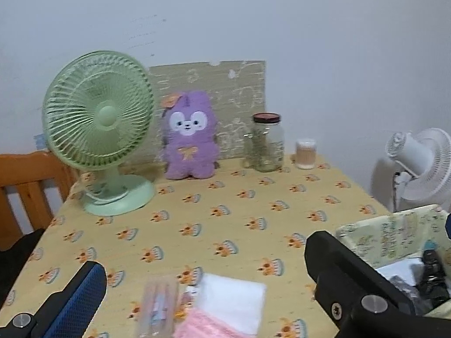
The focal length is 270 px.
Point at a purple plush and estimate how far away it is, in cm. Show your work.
Position in the image: (189, 141)
Endpoints: (164, 137), (215, 133)
Apparent span = √((215 − 164)² + (137 − 133)²) = 51 px
Actual span ≈ 12.9 cm
Depth = focal length × actual span ÷ apparent span = 270 × 12.9 ÷ 51 = 68.3 cm
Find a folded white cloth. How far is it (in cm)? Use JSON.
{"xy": [233, 301], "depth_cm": 25.9}
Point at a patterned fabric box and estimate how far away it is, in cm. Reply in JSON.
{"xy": [410, 231], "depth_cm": 30.3}
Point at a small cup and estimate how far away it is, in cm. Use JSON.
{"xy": [306, 155], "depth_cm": 67.6}
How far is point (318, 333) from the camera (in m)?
0.263
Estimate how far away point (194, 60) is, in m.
0.651
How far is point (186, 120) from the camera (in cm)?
63.9
